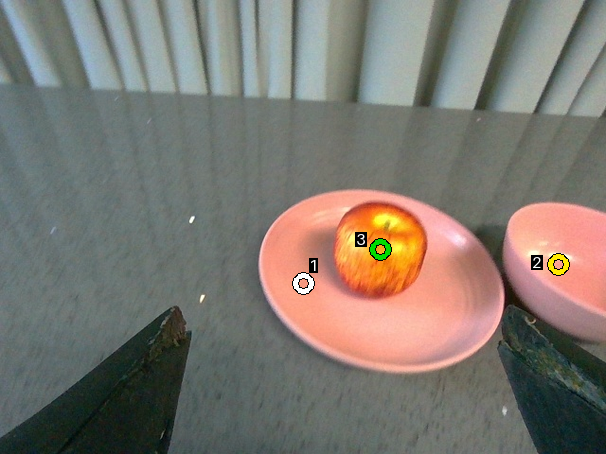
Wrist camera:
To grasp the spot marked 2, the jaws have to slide right.
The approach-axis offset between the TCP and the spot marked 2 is 8.1 inches.
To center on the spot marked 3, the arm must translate right.
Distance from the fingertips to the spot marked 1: 8.4 inches.
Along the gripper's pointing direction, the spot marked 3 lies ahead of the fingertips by 5.7 inches.
